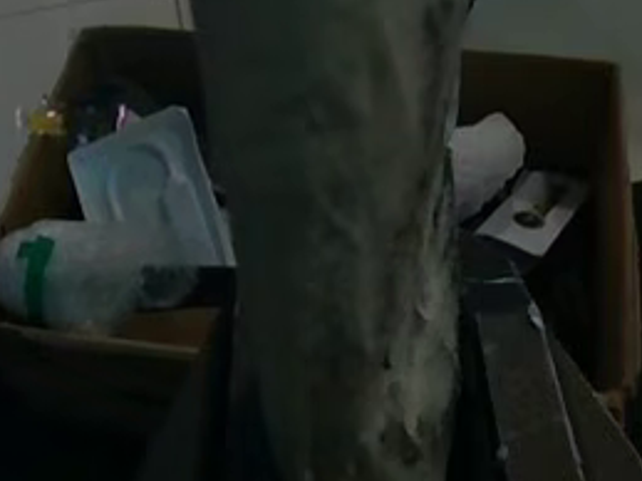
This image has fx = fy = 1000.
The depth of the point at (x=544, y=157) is 755 mm.
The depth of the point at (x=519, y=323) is 79 mm.
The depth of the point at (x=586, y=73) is 701 mm.
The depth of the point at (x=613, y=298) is 621 mm.
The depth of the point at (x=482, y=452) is 72 mm.
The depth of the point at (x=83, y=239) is 617 mm.
